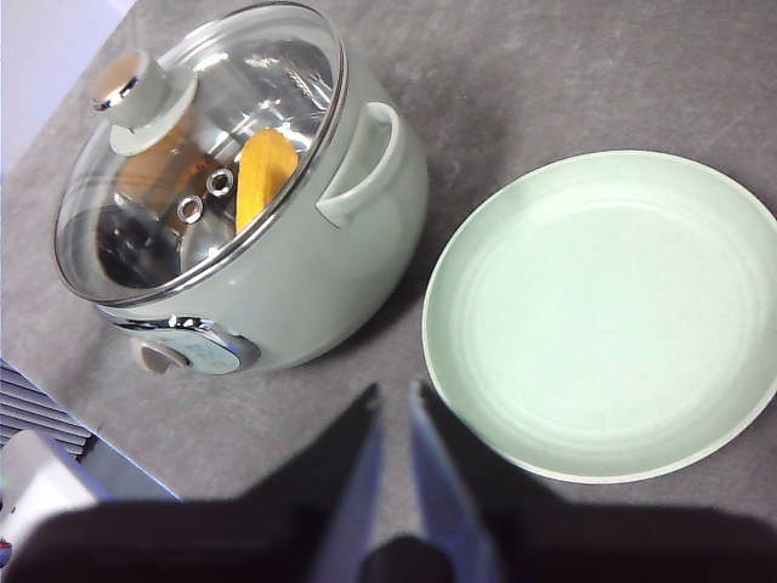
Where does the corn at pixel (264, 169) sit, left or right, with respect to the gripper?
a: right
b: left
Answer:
b
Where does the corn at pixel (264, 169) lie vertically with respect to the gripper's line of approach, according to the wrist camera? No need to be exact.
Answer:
1 centimetre up.
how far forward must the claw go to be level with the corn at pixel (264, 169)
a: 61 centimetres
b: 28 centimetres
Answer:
b
